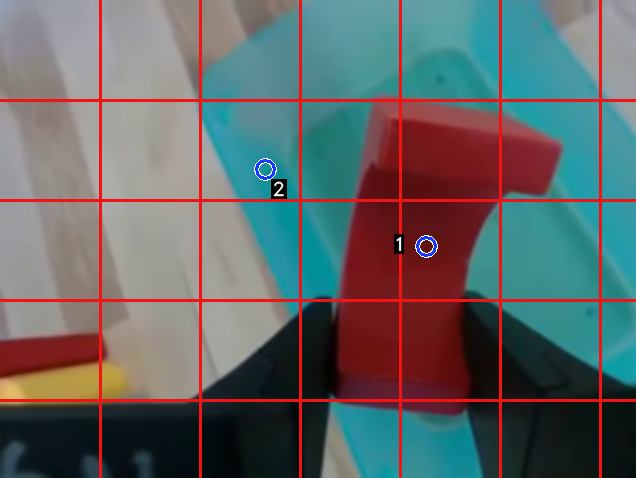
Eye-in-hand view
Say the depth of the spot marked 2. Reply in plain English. 212 mm, roughly.
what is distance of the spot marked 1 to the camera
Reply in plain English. Roughly 90 mm from the viewpoint.
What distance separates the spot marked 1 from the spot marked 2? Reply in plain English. 137 mm
